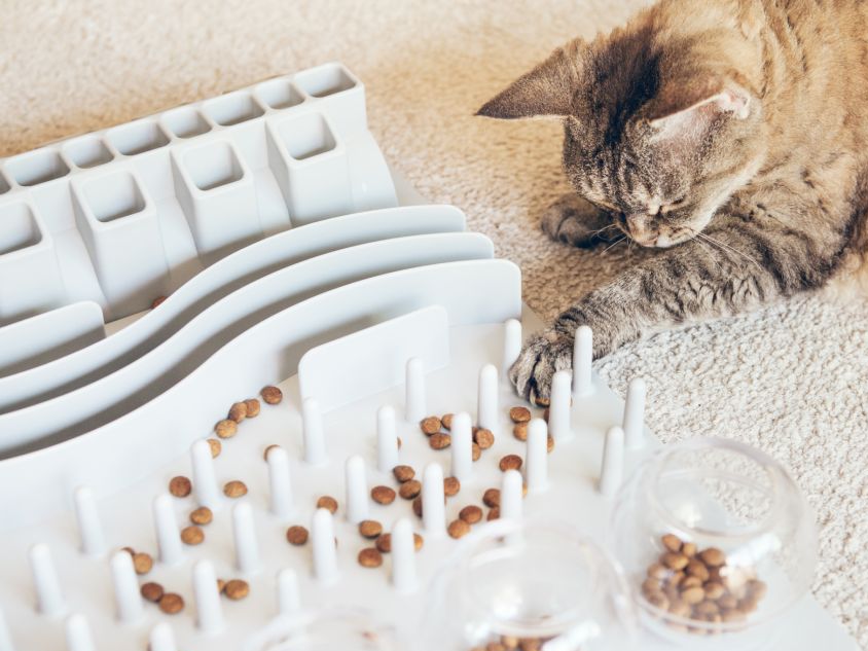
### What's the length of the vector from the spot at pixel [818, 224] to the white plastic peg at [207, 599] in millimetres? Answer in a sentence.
The actual distance between the spot at pixel [818, 224] and the white plastic peg at [207, 599] is close to 367 millimeters.

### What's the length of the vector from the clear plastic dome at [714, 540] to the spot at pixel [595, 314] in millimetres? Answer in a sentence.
The actual distance between the clear plastic dome at [714, 540] and the spot at pixel [595, 314] is close to 191 millimeters.

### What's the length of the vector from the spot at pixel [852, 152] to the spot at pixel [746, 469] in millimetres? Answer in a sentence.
The actual distance between the spot at pixel [852, 152] and the spot at pixel [746, 469] is close to 221 millimeters.

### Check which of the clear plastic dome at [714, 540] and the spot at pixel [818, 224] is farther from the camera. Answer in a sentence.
Between the clear plastic dome at [714, 540] and the spot at pixel [818, 224], the object deeper in the scene is the spot at pixel [818, 224].

